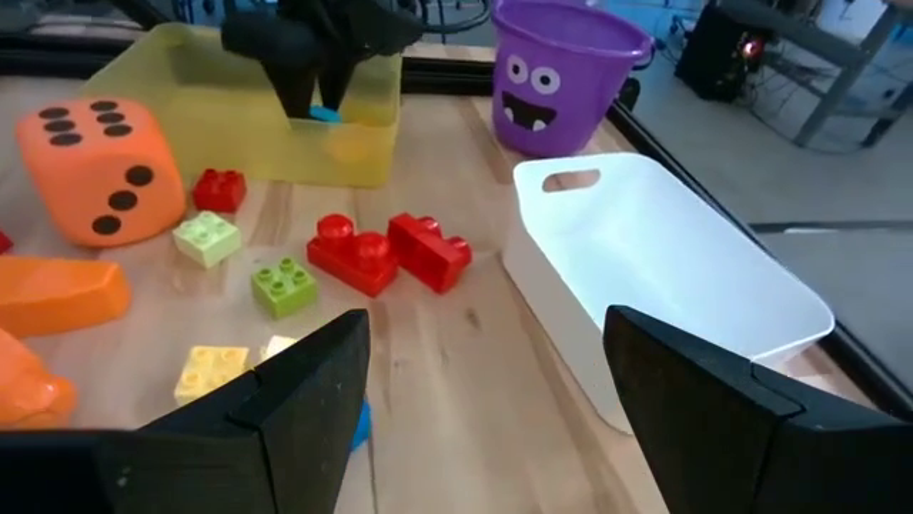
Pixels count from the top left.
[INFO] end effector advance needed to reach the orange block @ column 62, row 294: 5.7 in
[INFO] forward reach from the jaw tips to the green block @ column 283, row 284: 7.3 in
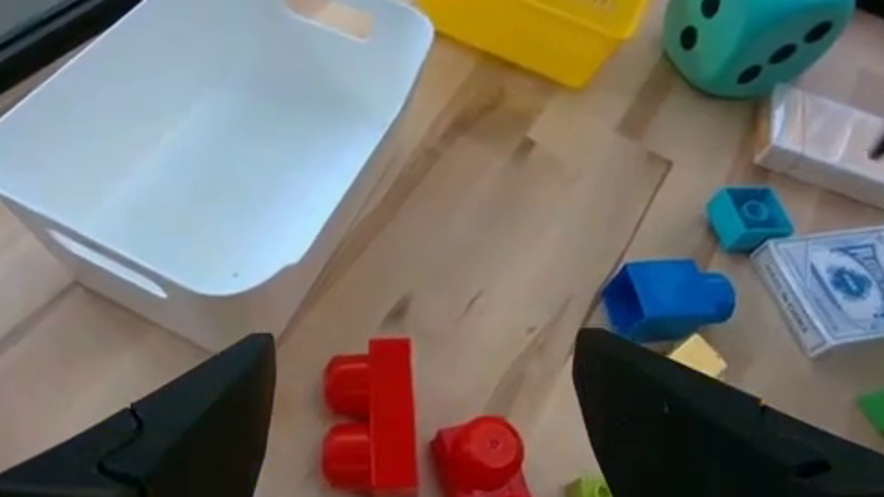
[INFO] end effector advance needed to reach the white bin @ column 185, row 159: 9.7 in
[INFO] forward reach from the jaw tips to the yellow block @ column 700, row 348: 5.9 in
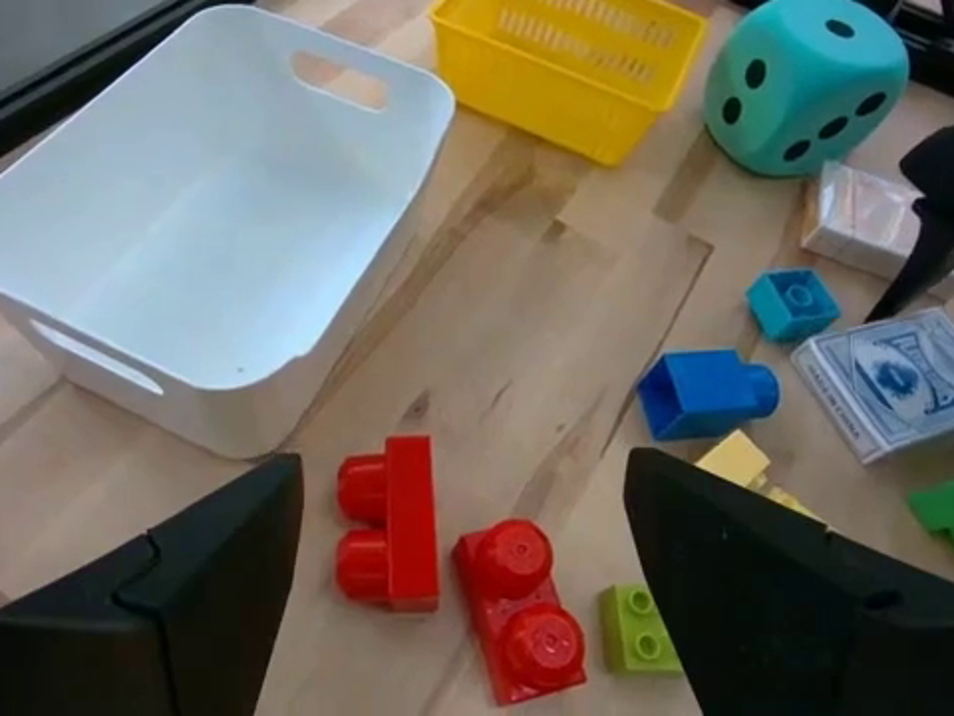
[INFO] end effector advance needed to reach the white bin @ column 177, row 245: 9.5 in
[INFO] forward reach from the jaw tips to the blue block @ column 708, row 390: 6.8 in
